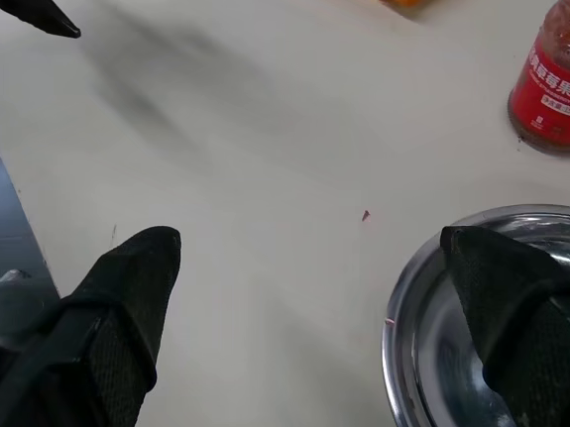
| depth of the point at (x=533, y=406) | 6.7 cm |
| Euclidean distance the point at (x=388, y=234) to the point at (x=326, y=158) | 6.0 cm |
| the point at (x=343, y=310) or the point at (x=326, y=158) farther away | the point at (x=326, y=158) |
